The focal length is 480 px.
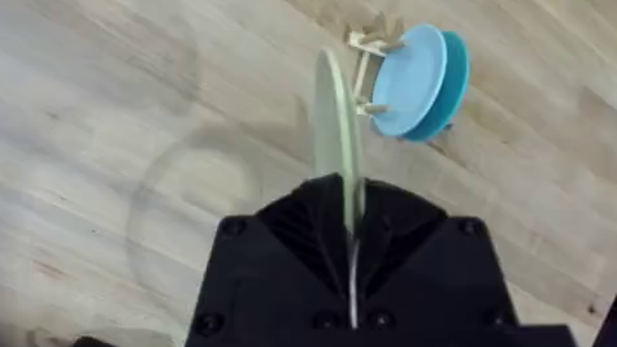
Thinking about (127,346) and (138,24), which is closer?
(138,24)

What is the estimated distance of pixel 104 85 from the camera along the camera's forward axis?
0.46 m

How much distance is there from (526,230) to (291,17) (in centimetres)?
39.3

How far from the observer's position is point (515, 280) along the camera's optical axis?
594mm

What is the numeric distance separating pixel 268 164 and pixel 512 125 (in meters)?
0.31

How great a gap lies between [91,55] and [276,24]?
175 millimetres

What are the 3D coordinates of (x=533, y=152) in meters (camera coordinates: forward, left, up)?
(0.582, -0.285, 0.026)

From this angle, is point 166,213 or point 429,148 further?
point 429,148

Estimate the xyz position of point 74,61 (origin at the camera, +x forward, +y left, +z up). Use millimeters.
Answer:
(448, 212, 102)

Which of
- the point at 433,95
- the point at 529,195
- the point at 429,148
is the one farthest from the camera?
the point at 529,195

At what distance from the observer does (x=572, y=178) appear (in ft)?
1.97

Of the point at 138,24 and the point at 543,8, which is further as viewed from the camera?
the point at 543,8

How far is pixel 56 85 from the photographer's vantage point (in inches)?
17.57

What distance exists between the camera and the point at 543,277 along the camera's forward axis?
0.61m

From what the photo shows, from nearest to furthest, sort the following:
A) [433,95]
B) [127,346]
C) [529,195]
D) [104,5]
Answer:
[433,95] < [104,5] < [127,346] < [529,195]

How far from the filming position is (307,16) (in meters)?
0.49

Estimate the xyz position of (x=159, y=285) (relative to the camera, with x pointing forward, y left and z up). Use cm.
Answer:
(48.8, 14.6, -11.0)

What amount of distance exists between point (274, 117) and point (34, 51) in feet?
0.73

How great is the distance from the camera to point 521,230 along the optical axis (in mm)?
590

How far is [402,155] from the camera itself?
53.8 centimetres

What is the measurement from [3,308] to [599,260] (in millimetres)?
694

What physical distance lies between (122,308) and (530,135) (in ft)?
1.65

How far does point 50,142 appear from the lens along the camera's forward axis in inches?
17.74
